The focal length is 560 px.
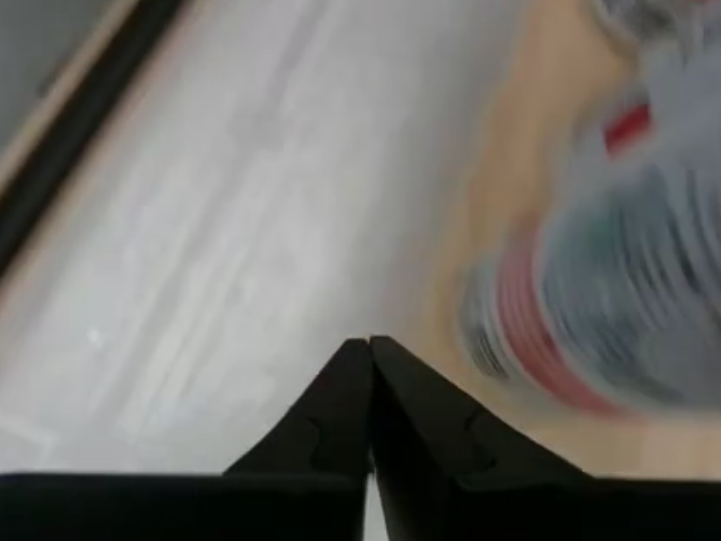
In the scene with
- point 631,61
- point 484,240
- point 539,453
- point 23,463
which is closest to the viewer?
point 539,453

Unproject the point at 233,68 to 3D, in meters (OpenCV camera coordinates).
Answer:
(-0.078, -0.123, 0.333)

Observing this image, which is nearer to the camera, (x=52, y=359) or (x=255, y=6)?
(x=52, y=359)

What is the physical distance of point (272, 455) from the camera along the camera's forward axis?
61 mm

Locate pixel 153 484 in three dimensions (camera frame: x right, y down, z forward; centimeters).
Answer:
(-1.3, 1.3, 3.4)

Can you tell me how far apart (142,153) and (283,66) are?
10.3cm

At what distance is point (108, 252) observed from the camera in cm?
28.7

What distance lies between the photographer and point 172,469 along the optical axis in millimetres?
269

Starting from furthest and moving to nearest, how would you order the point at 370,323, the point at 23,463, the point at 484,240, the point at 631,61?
the point at 370,323 → the point at 23,463 → the point at 631,61 → the point at 484,240

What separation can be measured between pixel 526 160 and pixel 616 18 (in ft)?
0.221

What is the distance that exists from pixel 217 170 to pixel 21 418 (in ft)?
0.534

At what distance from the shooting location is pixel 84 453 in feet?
0.855

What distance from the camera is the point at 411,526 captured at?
2.96 inches

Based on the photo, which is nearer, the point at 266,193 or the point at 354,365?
the point at 354,365

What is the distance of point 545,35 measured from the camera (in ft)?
0.663

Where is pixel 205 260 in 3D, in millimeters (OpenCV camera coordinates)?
(-85, -5, 299)

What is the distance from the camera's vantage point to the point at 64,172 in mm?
286

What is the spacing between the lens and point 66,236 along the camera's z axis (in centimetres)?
28.3

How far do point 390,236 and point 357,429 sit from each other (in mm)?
265

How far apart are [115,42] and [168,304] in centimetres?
15.5

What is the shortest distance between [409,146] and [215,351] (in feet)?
0.556

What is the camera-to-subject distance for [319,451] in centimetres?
6.3

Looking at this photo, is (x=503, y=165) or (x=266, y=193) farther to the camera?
(x=266, y=193)
